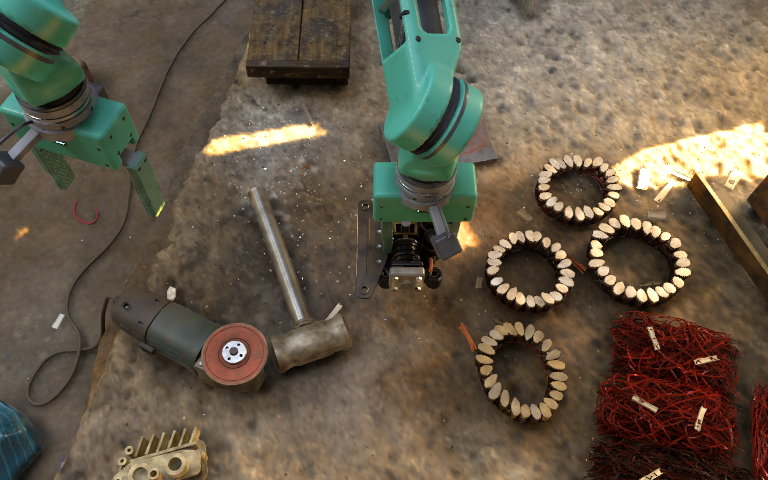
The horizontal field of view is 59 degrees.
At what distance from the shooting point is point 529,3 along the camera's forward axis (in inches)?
47.10

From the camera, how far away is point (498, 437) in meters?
0.837

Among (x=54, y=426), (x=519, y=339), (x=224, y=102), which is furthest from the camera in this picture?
(x=224, y=102)

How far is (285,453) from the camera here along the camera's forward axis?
820 millimetres

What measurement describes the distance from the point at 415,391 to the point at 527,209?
32.6 centimetres

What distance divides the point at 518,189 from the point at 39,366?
766mm

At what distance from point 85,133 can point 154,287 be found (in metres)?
0.334

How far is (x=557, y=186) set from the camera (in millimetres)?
1032

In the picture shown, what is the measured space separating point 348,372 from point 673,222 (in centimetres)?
52.5

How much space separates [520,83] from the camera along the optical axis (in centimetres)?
113.8

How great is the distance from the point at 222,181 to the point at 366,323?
1.035 feet

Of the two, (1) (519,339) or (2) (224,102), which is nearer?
(1) (519,339)

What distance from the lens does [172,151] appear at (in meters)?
1.247

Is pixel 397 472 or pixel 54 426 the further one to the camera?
pixel 54 426

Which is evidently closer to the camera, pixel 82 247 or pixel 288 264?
pixel 288 264

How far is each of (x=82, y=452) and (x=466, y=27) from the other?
2.940 feet

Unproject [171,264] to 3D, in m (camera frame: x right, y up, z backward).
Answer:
(-0.294, -0.034, -0.946)

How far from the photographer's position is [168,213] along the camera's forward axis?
1.095 metres

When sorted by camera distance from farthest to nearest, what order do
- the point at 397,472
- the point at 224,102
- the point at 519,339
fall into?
the point at 224,102
the point at 519,339
the point at 397,472

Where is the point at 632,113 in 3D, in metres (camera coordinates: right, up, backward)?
(0.404, 0.206, -1.114)

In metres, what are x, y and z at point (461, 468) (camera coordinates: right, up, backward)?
(0.093, -0.273, -0.818)

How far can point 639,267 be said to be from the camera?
0.965m

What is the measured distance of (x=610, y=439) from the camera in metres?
0.837
